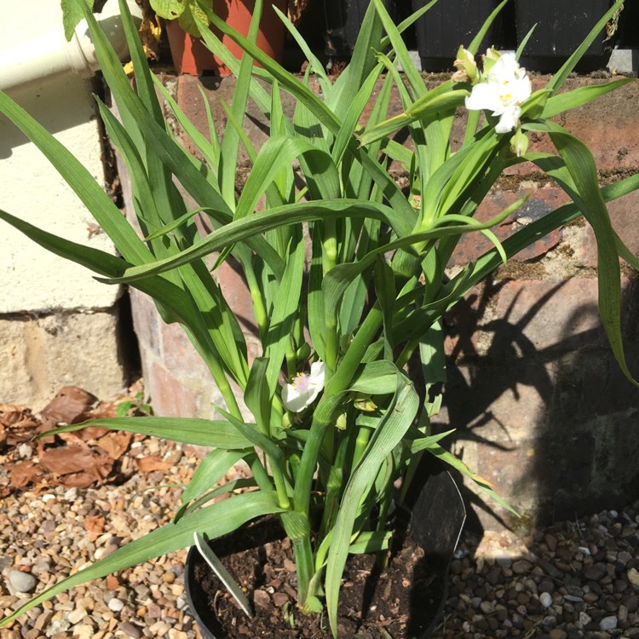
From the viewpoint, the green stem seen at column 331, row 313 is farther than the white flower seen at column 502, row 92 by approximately 17 cm.
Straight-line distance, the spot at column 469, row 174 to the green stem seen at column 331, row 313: 18 cm.
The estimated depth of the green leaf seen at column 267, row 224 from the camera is 79 cm.
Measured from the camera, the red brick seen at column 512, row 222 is 123 cm away.
